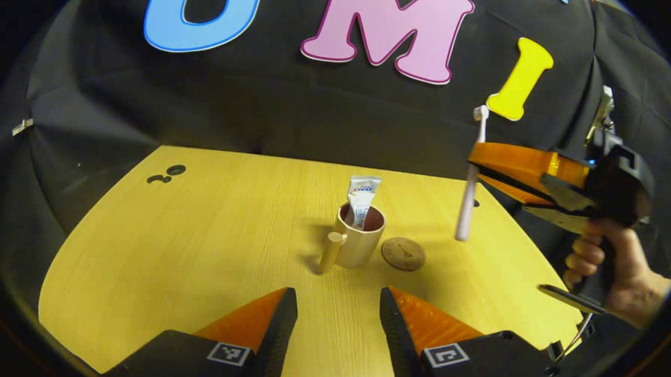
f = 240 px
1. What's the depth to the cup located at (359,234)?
343 mm
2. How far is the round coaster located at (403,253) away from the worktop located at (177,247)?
411 mm
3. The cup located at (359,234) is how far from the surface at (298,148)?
387 mm
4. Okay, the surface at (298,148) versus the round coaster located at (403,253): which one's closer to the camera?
The round coaster located at (403,253)
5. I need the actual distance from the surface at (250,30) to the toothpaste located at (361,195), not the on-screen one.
446 mm
